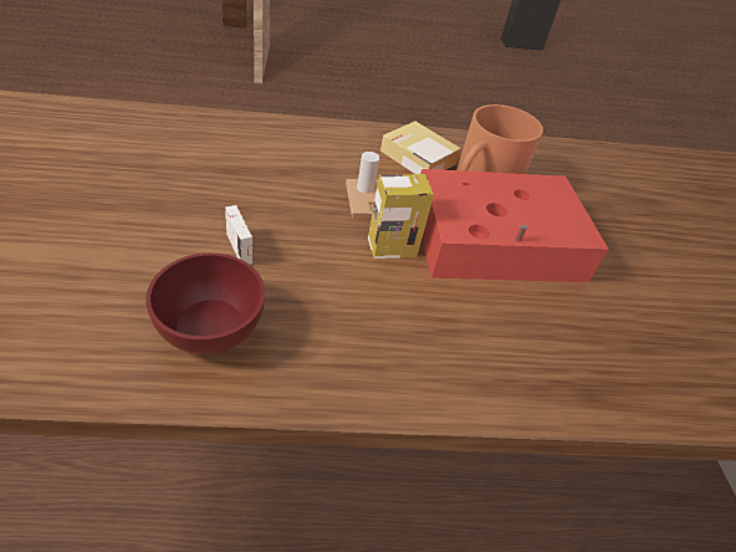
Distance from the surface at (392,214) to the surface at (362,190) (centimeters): 12.4
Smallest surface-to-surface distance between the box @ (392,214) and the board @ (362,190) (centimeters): 3.4
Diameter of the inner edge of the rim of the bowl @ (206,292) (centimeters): 9.7
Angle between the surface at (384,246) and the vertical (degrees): 0
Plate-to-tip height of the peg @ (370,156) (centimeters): 4.8
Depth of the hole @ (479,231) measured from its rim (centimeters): 1.0
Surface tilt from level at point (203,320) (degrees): 0
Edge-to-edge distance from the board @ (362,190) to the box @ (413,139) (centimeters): 5.9
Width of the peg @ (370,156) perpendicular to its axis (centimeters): 2.2
